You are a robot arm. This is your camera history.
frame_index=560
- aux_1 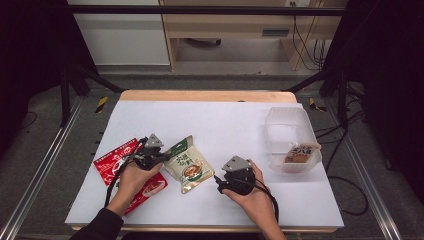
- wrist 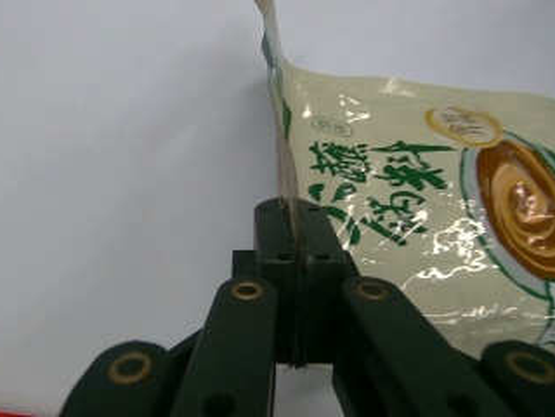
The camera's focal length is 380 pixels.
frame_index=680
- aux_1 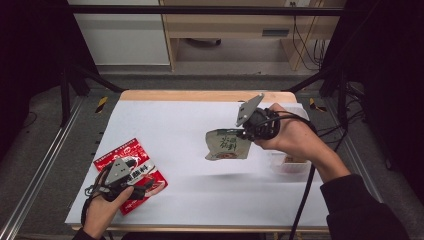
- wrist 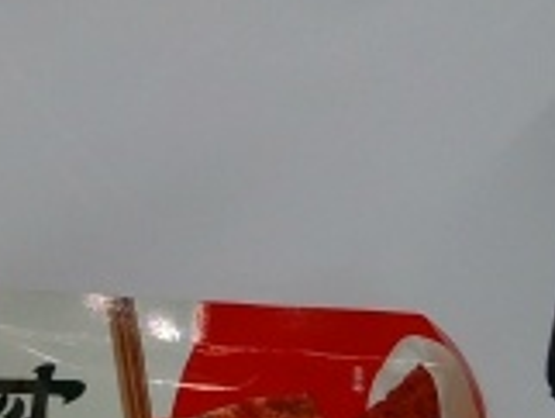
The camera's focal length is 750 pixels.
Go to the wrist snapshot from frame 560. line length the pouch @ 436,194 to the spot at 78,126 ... 14.6 cm
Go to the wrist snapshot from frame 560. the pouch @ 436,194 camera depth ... 13.7 cm
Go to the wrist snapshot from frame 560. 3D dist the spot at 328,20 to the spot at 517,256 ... 14.2 cm
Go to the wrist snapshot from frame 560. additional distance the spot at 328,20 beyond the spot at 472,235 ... 6.9 cm
